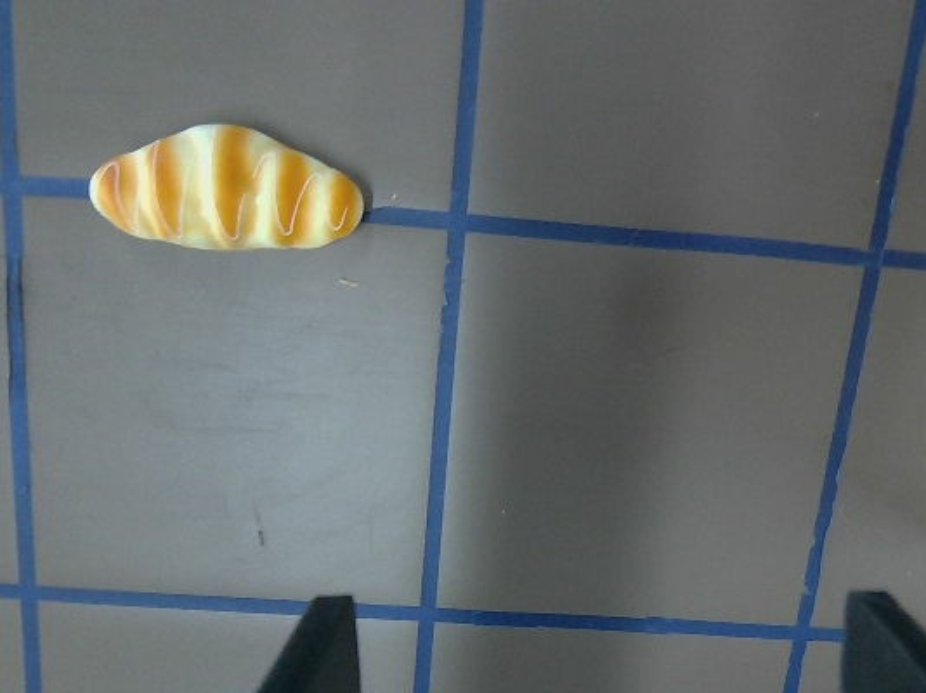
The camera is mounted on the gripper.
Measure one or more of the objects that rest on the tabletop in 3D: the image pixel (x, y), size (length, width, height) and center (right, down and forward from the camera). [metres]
1. bread roll: [202, 186]; [0.133, 0.060, 0.032]; [-0.120, -0.080, 0.440] m

